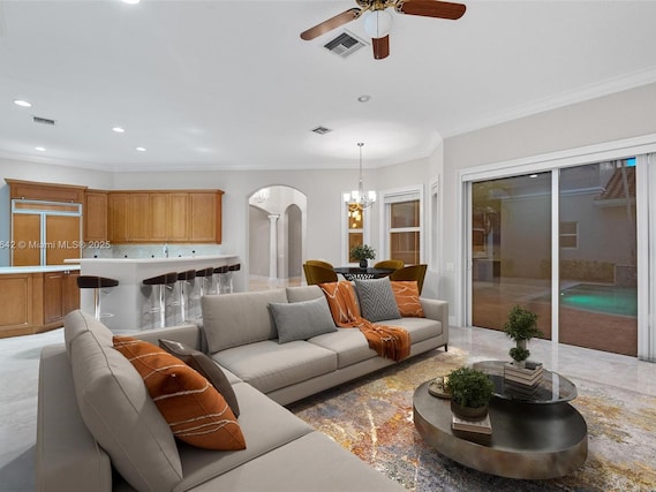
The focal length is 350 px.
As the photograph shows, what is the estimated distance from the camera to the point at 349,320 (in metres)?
3.46

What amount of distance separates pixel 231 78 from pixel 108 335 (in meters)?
2.93

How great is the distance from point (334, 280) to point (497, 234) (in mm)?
2475

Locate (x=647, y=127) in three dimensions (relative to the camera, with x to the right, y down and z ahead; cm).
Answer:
(326, -121, 353)

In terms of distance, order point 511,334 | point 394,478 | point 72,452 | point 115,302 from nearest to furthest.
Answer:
point 72,452
point 394,478
point 511,334
point 115,302

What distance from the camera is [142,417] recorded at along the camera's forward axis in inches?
44.9

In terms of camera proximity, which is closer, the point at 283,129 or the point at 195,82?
the point at 195,82

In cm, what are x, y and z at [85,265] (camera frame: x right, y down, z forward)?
(-330, 27, 480)

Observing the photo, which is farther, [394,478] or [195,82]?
[195,82]

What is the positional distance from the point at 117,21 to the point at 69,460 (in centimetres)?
309

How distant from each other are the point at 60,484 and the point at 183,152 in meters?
6.46

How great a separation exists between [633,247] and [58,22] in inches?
229

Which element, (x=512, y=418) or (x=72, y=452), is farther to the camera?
(x=512, y=418)

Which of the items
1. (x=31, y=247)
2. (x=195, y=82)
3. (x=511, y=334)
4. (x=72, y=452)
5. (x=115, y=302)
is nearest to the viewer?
(x=72, y=452)

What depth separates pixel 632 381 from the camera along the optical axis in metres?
3.12

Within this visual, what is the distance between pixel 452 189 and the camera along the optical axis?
5.24 metres

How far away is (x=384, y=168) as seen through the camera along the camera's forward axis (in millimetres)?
7306

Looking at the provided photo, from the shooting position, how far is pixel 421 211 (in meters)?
6.61

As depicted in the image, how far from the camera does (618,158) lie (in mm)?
3749

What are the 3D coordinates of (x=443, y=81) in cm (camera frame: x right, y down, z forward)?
(125, -178, 375)

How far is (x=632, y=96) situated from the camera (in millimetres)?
3617

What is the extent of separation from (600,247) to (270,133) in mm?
4663

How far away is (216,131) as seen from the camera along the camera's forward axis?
5.45 metres
